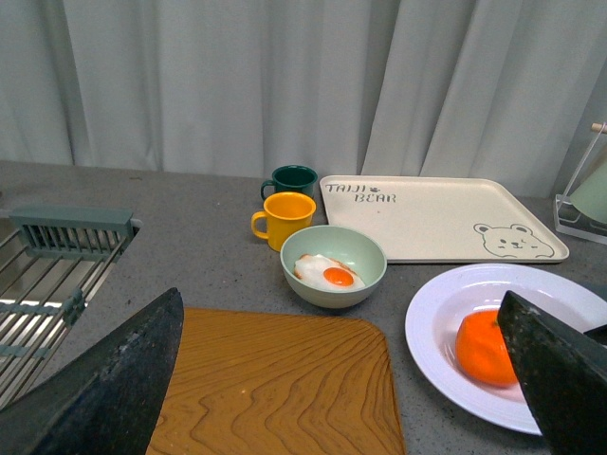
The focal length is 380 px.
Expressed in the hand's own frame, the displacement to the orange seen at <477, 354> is 16.6 cm to the right, 22.9 cm down and 18.8 cm forward.
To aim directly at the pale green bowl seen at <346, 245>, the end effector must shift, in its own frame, down.
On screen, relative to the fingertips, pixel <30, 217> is higher.
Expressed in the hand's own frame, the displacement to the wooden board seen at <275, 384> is 3.7 cm to the left, 25.1 cm down and 17.1 cm forward.
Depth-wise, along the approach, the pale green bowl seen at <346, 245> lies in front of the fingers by 37.6 cm.
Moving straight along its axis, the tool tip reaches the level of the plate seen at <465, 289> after 31.0 cm.
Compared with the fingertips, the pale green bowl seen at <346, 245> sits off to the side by 5.2 cm to the right.
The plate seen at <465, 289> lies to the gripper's right.
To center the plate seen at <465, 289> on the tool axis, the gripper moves 20.2 cm to the right and 24.3 cm down.
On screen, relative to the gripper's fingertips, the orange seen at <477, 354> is lower.
